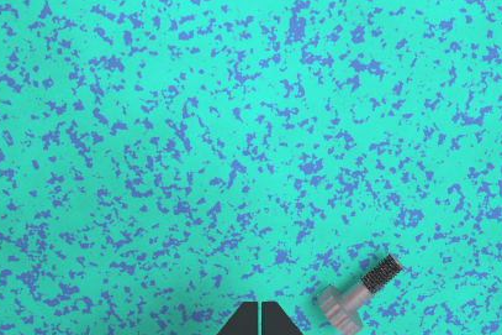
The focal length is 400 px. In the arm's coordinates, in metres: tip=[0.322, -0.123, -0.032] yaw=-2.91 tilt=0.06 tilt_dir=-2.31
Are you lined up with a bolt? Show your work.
Bolt: pixel (357, 297)
Spot straight below the gripper: (252, 224)
Gap right in the picture ~ 0.039 m
Gap up in the picture ~ -0.023 m
Picture right, in the arm's axes = (cos(yaw), sin(yaw)) = (cos(-2.91), sin(-2.91)) = (-0.973, -0.230)
Picture up, in the arm's axes = (-sin(yaw), cos(yaw)) = (0.230, -0.973)
Move = gap right * picture right + gap up * picture up = 0.039 * (-0.973, -0.230) + (-0.023) * (0.230, -0.973) = (-0.043, 0.013) m
Target = tip + move = (0.322, -0.123) + (-0.043, 0.013) = (0.279, -0.110) m
Length of the move = sqrt((-0.043)**2 + 0.013**2) = 0.045 m
Lined up (within 0.02 m)? 0.045 >= 0.02, so no
